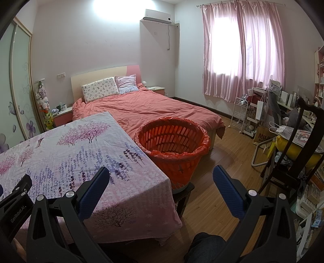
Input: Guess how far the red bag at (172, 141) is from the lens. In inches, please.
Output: It's roughly 24.2 in from the lens.
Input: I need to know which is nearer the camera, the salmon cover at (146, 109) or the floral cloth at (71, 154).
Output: That would be the floral cloth.
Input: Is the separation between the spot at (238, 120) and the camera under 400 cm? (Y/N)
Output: Y.
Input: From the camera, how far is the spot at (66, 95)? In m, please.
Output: About 1.801 m.
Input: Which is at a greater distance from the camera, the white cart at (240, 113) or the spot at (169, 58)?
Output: It would be the spot at (169, 58).
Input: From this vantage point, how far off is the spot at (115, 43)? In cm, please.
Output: It's about 196.3 cm away.
